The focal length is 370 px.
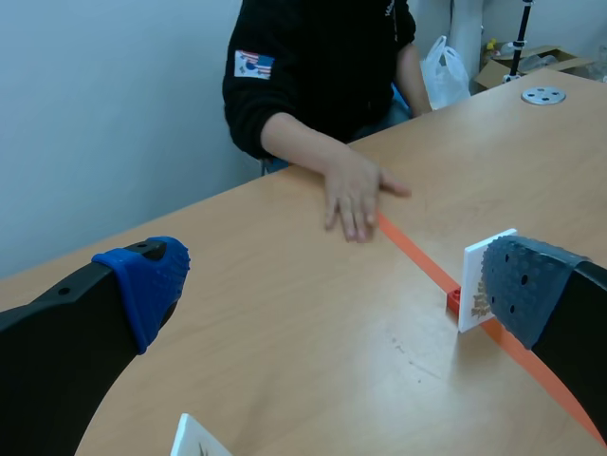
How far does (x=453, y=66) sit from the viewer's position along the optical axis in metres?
1.973

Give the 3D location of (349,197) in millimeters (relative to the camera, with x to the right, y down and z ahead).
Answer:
(63, -57, 547)

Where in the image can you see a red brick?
[455, 300]

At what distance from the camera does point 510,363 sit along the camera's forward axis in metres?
0.352

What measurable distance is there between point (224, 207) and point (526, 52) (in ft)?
7.638

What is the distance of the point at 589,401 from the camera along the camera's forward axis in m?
0.081

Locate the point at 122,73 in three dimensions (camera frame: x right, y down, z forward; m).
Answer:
(-0.416, -0.368, 0.836)

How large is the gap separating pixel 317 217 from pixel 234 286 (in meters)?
0.165

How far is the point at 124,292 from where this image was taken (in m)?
0.088

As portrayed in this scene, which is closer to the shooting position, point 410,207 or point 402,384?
point 402,384

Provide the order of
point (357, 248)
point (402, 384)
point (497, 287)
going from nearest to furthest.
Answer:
point (497, 287), point (402, 384), point (357, 248)

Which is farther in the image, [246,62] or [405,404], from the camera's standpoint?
[246,62]

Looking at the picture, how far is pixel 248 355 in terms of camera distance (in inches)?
15.94

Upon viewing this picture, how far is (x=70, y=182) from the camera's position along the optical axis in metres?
0.861

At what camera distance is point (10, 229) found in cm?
81.9

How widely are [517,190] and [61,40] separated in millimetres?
888

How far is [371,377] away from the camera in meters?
0.365

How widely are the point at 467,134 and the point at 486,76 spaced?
1848 mm
